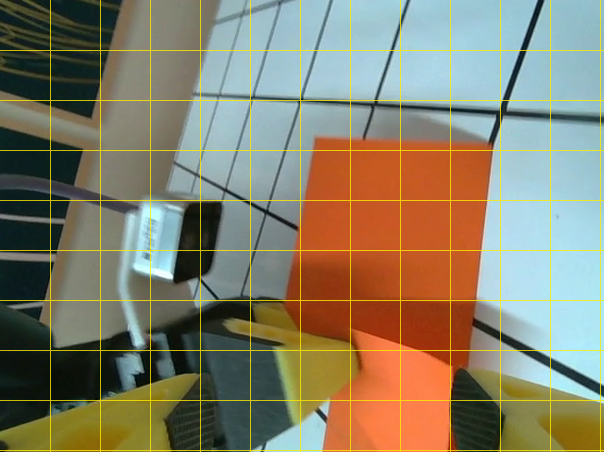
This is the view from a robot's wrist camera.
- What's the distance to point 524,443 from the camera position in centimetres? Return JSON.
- {"answer_cm": 6.0}
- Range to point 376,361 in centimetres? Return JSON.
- {"answer_cm": 20.4}
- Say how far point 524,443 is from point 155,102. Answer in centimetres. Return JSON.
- {"answer_cm": 66.9}
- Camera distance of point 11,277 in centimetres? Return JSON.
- {"answer_cm": 62.2}
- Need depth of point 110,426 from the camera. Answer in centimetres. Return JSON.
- {"answer_cm": 7.2}
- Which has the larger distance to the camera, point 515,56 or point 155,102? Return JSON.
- {"answer": "point 155,102"}
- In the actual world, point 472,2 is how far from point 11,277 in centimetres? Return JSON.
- {"answer_cm": 65.2}
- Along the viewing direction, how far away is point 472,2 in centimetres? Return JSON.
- {"answer_cm": 24.3}
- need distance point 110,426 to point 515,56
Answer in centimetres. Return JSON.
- {"answer_cm": 22.8}
